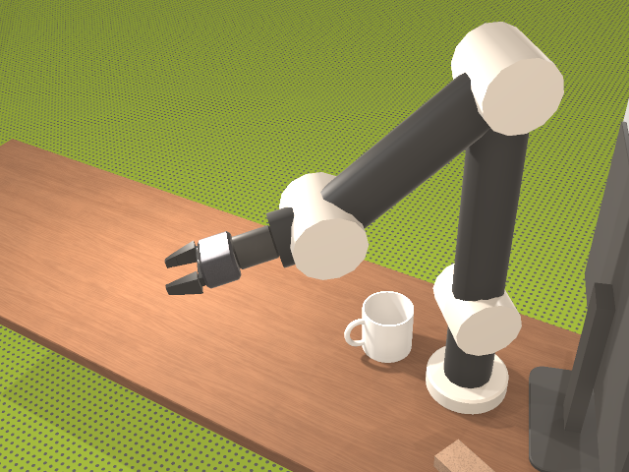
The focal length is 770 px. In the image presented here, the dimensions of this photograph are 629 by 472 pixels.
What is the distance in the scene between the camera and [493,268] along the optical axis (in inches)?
44.93

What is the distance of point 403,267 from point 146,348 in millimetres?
1450

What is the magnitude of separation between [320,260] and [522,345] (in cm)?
55.1

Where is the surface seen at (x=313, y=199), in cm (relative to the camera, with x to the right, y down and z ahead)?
(-0.2, -5.0, 105.1)

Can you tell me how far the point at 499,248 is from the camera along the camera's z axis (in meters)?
1.120

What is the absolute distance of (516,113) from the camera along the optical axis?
37.92 inches

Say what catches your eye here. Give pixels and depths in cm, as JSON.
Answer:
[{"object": "mug", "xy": [384, 336], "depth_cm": 135.8}, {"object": "monitor", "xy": [606, 346], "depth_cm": 112.8}]

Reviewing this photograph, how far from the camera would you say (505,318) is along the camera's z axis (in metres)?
1.185

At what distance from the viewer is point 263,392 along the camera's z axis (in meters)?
1.350

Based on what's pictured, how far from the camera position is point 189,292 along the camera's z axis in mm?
1045

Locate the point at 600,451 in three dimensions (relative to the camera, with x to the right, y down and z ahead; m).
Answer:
(0.399, 0.300, 1.087)

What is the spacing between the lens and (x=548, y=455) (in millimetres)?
1221

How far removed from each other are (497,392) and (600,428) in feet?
0.699

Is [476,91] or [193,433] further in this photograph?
[193,433]

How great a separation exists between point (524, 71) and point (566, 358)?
0.656 metres

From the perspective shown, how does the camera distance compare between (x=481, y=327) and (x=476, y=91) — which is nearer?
(x=476, y=91)

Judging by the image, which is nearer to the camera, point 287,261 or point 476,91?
point 476,91

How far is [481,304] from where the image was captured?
117.2 centimetres
